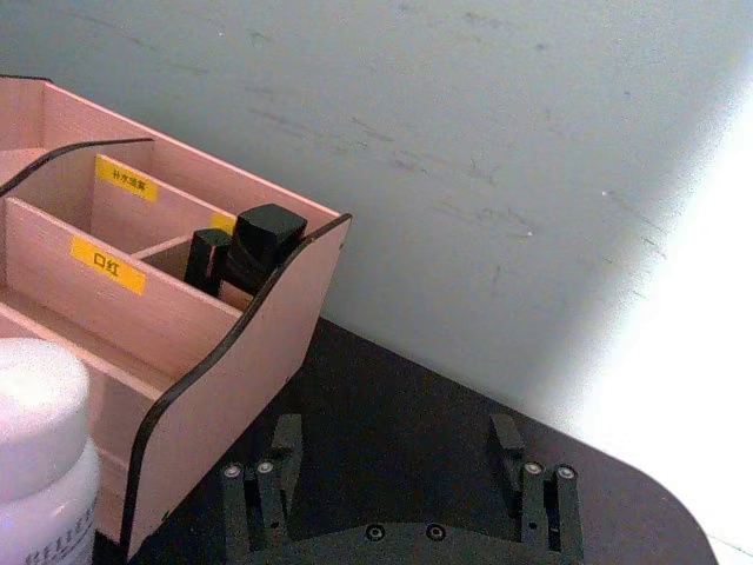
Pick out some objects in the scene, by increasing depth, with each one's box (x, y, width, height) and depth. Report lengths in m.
- white plastic bottle: [0, 339, 99, 226]; 0.116 m
- pink wooden organizer: [0, 77, 351, 480]; 0.318 m

